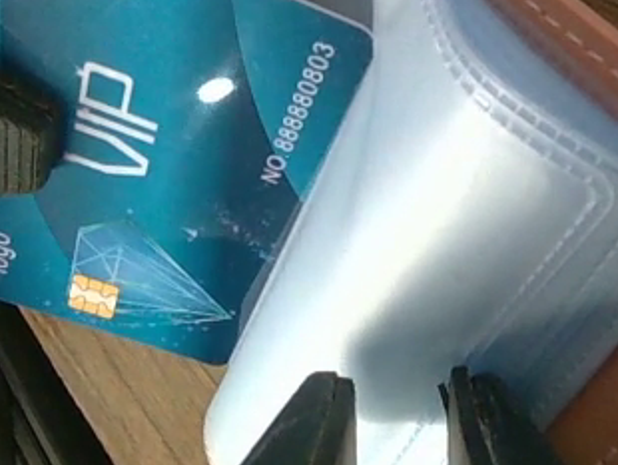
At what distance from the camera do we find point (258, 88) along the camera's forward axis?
0.340 ft

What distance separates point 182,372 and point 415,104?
12.6cm

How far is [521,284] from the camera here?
0.08 meters

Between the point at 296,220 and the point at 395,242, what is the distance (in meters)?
0.03

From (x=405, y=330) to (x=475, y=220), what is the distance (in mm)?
19

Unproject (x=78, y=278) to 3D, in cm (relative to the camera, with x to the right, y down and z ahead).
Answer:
(-3.8, 0.7, 13.7)

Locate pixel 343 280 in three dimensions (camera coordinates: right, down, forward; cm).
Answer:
(0.4, 0.6, 9.5)

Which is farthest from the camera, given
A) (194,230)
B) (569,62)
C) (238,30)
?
(194,230)

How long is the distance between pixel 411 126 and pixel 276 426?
0.108 ft

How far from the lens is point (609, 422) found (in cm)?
8.2

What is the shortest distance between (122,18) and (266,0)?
0.02 meters

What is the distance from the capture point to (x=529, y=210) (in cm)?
7.3

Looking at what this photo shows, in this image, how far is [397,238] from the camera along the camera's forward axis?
85 mm

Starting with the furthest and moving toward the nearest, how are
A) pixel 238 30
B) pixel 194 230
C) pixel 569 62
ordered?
pixel 194 230, pixel 238 30, pixel 569 62

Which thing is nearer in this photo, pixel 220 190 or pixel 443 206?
pixel 443 206

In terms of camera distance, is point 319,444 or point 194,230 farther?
point 194,230

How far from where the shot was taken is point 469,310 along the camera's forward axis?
8.3 centimetres

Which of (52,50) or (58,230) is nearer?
(52,50)

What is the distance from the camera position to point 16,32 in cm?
10.5

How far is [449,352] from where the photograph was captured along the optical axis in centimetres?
8.8

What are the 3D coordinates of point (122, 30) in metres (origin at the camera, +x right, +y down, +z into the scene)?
(-0.024, -0.026, 0.102)

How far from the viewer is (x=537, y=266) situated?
0.08m

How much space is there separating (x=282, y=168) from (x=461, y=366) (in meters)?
0.04
